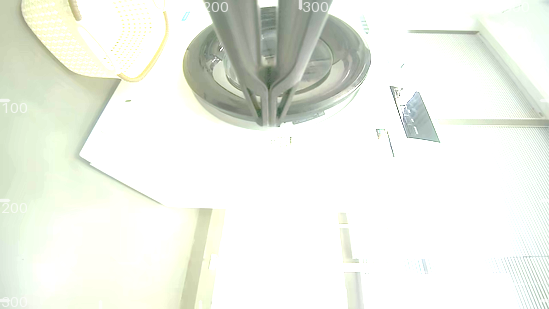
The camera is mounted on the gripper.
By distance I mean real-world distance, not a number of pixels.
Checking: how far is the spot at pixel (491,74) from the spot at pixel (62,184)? 3.08 metres
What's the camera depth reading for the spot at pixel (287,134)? 0.46 metres
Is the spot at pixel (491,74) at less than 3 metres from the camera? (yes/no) Yes
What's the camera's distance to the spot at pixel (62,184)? 0.44 metres
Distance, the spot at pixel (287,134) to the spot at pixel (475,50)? 2.87 metres
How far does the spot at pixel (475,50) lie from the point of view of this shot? 2.17 metres
